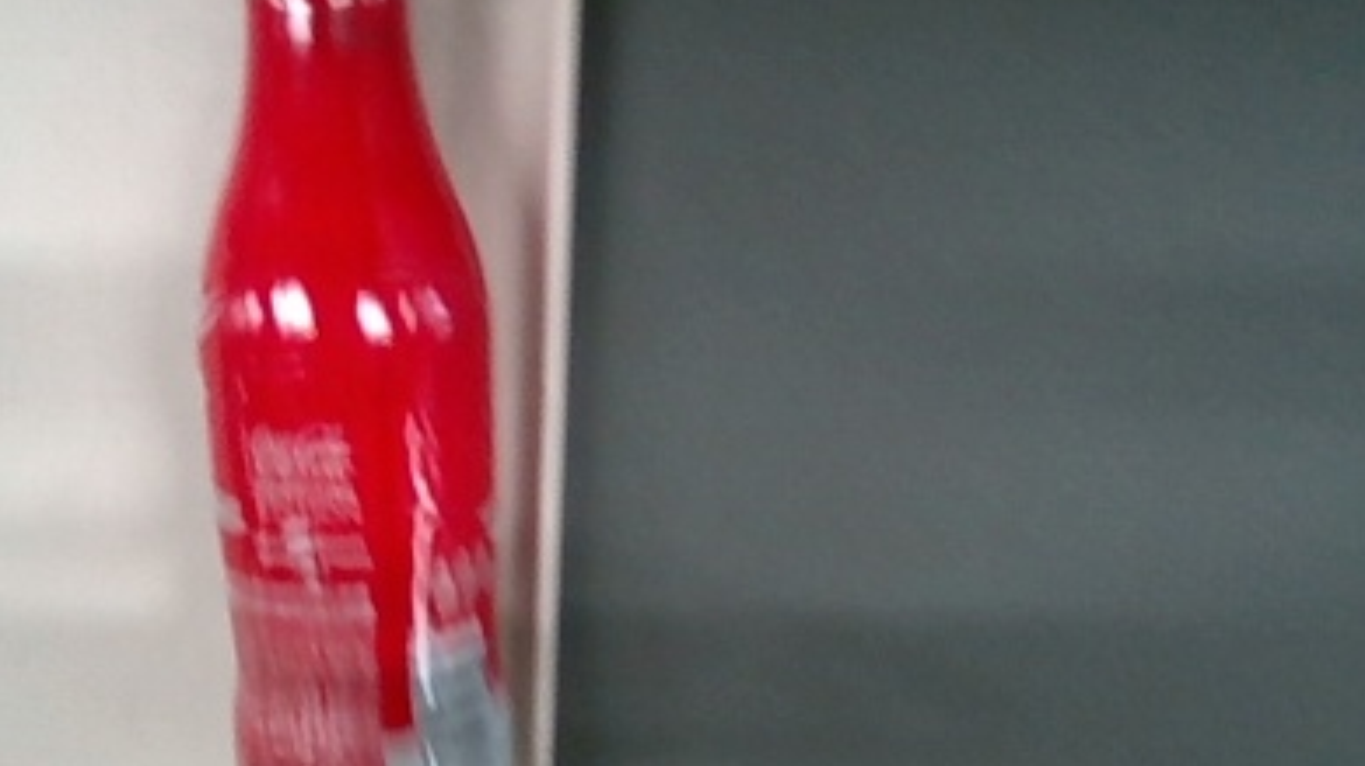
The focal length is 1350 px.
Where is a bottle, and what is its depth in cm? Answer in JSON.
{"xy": [341, 337], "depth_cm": 22.7}
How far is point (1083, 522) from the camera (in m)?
0.29
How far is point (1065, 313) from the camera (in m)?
0.28
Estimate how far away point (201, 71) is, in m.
0.27
